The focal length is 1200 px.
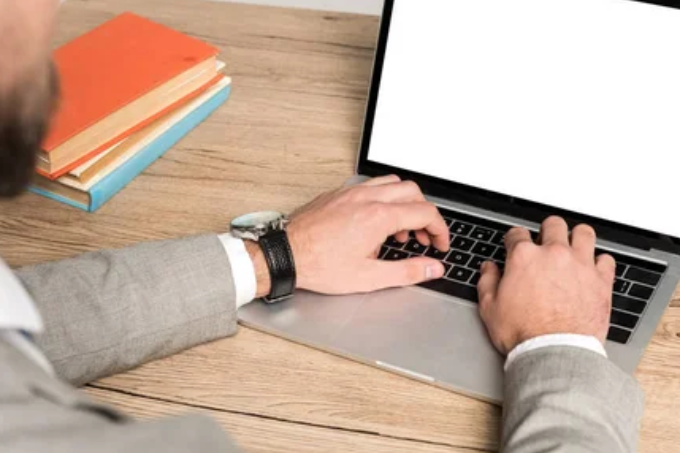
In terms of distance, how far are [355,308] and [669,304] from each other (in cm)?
34

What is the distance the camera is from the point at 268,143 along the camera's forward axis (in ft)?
5.22

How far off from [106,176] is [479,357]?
541 mm

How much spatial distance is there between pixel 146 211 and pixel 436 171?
358 millimetres

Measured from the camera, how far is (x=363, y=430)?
44.4 inches

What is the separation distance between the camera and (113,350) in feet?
3.92

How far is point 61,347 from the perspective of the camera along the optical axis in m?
1.18

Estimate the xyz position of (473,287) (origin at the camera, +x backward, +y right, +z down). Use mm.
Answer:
(-1306, 146, 67)

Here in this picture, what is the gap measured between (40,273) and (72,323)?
0.08m

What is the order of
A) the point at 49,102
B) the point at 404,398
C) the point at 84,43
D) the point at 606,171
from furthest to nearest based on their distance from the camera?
the point at 84,43 → the point at 606,171 → the point at 404,398 → the point at 49,102

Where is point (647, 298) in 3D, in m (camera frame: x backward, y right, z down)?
(-1.29, 0.33, 0.08)

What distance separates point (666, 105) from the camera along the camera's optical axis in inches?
52.6

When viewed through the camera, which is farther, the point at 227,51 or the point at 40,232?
the point at 227,51

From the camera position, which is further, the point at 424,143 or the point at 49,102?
the point at 424,143

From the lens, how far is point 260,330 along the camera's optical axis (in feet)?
4.15

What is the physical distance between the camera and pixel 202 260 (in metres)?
1.28

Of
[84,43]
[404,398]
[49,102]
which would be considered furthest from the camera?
[84,43]

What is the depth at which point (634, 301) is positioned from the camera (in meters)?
1.28

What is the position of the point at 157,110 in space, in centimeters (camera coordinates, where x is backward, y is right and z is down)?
(-157, -24, -15)

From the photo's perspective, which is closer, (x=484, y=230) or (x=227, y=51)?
(x=484, y=230)

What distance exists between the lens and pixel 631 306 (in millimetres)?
1273

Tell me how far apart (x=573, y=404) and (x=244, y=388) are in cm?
33

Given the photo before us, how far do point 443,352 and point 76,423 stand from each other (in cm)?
52
